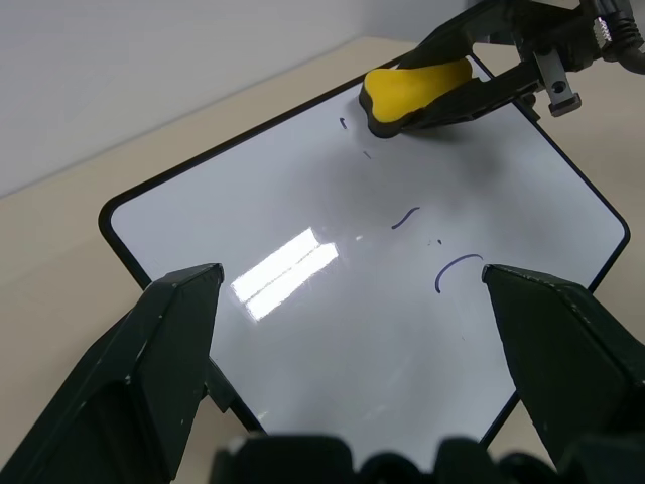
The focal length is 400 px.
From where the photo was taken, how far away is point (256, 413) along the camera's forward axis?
15.4 centimetres

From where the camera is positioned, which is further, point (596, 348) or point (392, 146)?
point (392, 146)

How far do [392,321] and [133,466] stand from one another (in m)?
0.14

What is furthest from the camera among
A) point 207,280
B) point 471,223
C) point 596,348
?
point 471,223

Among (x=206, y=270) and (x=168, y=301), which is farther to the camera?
(x=206, y=270)

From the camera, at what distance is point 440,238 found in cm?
21.9

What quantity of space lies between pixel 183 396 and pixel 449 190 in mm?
197

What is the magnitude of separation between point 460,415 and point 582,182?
19.2cm

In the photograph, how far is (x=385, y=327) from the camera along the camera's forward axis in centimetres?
18.9

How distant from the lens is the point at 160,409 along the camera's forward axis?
0.07 meters

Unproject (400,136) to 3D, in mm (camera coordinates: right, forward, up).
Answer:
(47, 235, 64)

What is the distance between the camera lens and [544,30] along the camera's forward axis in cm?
18.5

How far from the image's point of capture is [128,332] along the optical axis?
66mm

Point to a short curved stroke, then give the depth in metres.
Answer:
(406, 216), 0.218 metres

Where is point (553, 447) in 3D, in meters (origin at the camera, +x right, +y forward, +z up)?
(0.043, 0.072, -0.038)

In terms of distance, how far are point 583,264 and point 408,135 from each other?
0.449 ft

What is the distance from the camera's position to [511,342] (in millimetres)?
91

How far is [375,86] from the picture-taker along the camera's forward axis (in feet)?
0.70
